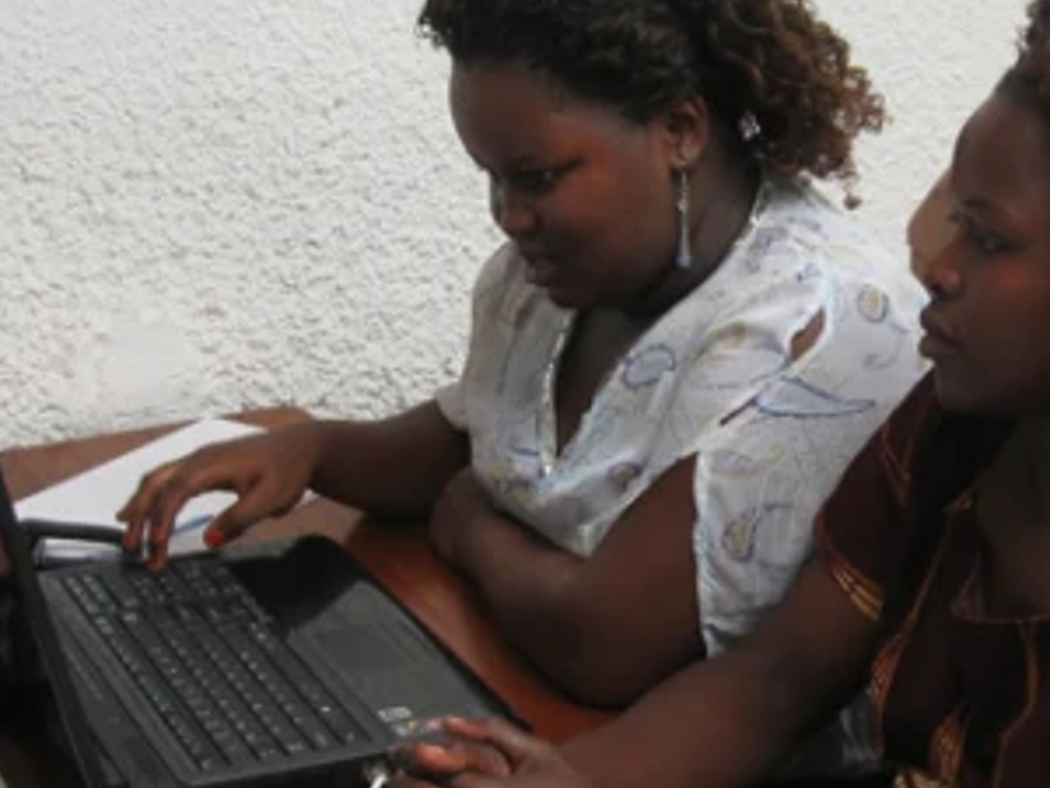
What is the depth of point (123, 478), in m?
1.788
